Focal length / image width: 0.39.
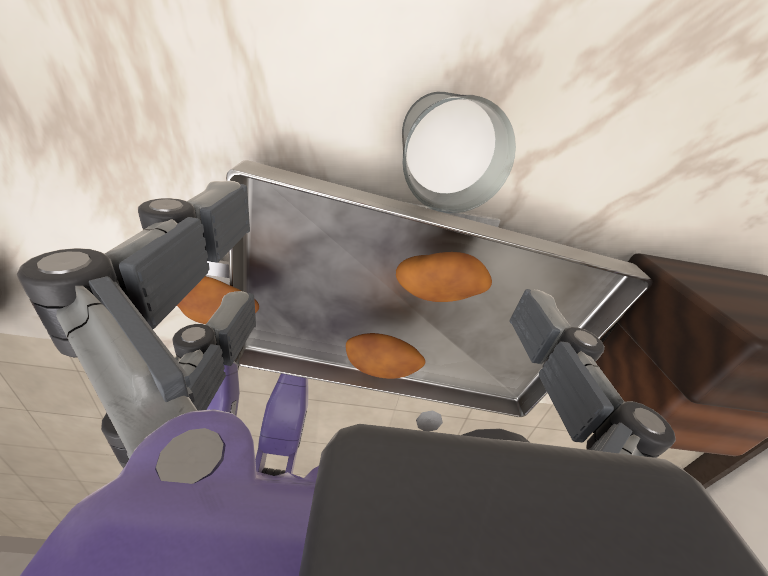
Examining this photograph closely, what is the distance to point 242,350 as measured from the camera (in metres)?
0.46

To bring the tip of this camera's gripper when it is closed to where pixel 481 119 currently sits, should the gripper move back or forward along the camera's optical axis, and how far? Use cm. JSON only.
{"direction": "forward", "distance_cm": 7.1}

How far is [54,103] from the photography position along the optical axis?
1.009 feet

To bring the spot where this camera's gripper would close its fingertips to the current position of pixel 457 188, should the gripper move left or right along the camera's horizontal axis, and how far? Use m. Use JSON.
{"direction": "right", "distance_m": 0.055}

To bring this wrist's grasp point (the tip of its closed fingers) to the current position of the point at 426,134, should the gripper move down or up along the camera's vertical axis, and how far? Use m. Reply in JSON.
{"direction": "up", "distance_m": 0.109}

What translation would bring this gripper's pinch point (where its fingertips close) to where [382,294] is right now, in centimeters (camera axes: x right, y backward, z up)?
(-0.4, -24.9, -1.0)

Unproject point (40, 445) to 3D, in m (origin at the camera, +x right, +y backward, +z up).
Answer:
(-2.224, -2.074, -1.020)

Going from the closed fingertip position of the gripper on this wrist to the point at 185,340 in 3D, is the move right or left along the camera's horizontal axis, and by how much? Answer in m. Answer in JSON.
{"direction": "left", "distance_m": 0.080}

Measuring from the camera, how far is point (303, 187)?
29.4 centimetres

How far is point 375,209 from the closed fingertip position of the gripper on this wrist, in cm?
16.7

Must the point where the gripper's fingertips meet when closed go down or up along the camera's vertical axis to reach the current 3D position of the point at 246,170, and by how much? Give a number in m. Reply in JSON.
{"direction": "up", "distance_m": 0.105}

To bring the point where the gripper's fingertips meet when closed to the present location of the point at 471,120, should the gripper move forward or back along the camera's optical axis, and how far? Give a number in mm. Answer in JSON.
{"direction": "forward", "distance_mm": 72}

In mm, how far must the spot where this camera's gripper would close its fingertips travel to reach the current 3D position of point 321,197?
208

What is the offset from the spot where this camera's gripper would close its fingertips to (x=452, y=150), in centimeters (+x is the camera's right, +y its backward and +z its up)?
(4.8, -8.3, 10.0)

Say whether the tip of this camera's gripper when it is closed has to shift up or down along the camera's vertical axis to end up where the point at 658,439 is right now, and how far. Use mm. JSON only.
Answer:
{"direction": "down", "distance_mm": 45}

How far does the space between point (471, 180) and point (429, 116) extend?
0.06m

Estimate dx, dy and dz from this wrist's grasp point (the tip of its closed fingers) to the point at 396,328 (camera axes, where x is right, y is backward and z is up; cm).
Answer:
(1.5, -28.4, -5.7)

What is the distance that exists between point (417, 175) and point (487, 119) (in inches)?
2.39

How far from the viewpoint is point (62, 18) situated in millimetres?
272

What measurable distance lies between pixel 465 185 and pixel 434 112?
5.8 cm
